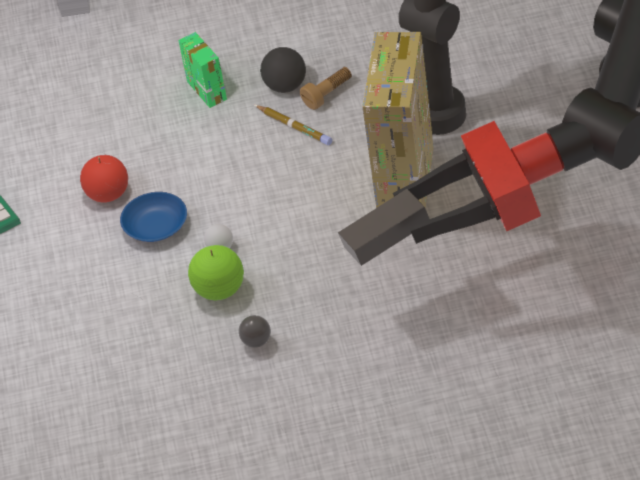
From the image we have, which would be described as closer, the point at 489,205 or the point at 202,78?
the point at 489,205

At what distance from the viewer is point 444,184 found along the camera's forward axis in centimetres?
305.9

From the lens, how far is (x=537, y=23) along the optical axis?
3449 mm

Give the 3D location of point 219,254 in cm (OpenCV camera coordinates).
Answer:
(-13.4, 1.9, 310.6)

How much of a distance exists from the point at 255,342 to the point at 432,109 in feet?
1.537

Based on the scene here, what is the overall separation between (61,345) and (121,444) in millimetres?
199

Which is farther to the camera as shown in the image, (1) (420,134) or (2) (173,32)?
(2) (173,32)

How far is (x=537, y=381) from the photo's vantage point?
298.4 cm

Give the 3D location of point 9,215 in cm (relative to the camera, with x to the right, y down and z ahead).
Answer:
(-43.6, -3.4, 327.4)

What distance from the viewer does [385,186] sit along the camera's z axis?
3.154 meters

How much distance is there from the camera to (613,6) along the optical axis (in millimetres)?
3233

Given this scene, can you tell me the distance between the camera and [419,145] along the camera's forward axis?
10.302ft

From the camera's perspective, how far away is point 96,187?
10.672 ft

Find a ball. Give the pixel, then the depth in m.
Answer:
(254, 331), 3.047 m

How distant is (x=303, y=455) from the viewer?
294.5 centimetres

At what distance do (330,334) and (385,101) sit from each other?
31.5cm

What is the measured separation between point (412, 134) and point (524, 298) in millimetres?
262
